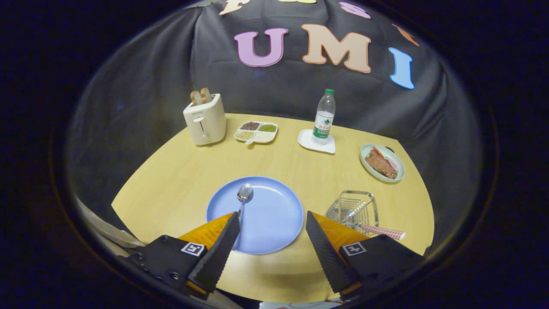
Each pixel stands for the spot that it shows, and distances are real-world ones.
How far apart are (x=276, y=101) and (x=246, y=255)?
720mm

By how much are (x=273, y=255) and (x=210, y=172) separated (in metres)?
0.31

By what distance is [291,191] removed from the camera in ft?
1.04

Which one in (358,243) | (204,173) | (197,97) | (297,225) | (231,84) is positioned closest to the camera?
(358,243)

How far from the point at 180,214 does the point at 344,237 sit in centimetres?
35.8

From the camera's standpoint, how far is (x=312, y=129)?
59.5 centimetres

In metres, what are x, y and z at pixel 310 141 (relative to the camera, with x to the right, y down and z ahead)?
(0.126, -0.080, 0.514)

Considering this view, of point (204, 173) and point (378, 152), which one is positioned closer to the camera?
point (204, 173)

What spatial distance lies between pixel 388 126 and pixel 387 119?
0.05m

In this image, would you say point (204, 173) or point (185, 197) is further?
point (204, 173)

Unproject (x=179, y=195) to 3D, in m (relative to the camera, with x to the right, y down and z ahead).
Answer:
(-0.270, 0.112, 0.310)

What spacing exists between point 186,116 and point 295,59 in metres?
0.53

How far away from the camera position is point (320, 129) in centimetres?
45.8

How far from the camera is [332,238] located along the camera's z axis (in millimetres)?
87

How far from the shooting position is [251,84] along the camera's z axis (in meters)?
0.61

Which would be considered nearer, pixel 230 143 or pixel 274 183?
pixel 274 183

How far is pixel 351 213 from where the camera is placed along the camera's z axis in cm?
28.4

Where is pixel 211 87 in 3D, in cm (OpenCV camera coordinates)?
(-38.5, -48.6, 64.9)

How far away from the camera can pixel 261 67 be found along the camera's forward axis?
1.736 feet

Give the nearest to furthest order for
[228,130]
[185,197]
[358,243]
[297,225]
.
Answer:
[358,243] < [297,225] < [185,197] < [228,130]

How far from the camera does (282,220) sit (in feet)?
0.91

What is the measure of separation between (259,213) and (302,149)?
0.936ft

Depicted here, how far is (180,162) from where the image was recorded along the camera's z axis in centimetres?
41.1
